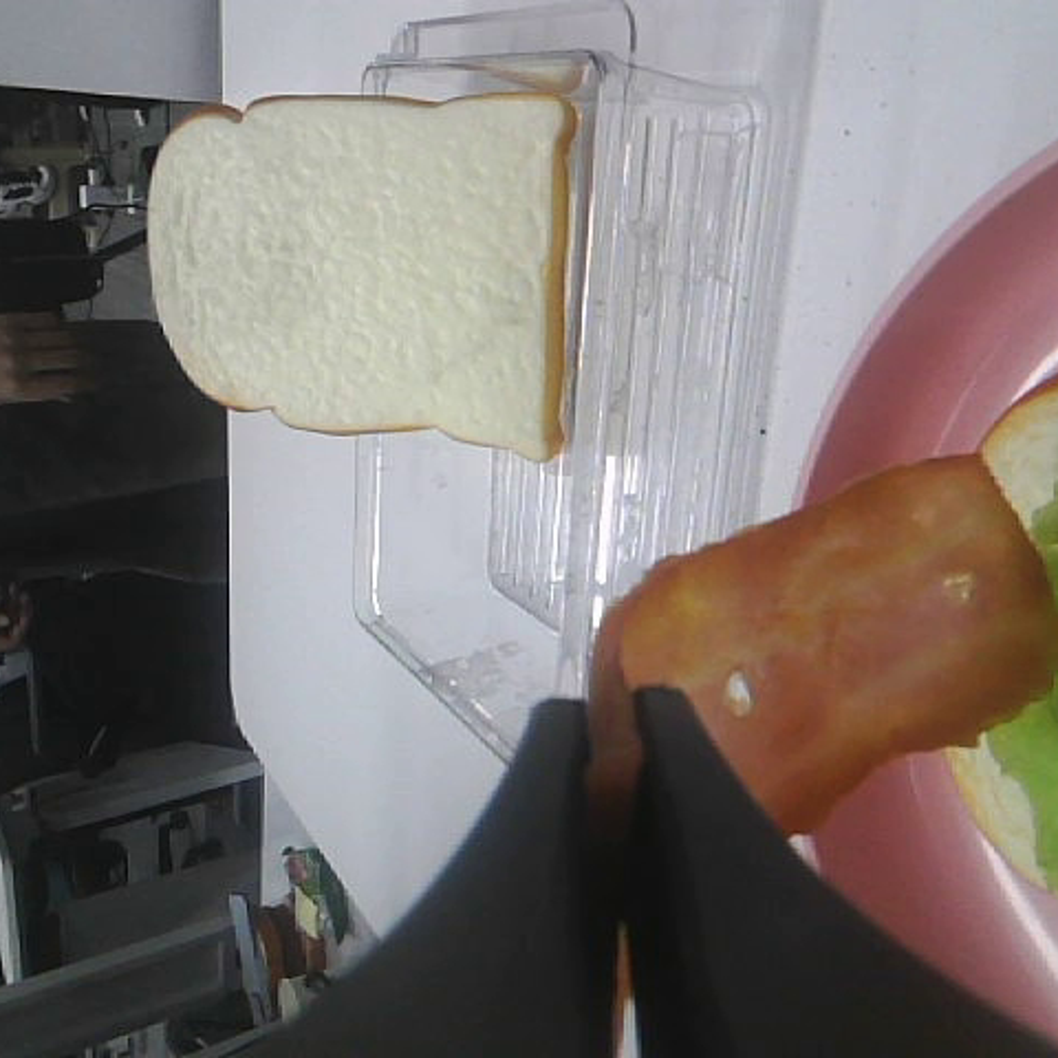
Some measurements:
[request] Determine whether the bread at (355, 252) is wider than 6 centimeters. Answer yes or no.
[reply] yes
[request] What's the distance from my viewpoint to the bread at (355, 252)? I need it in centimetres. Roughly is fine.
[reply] 33
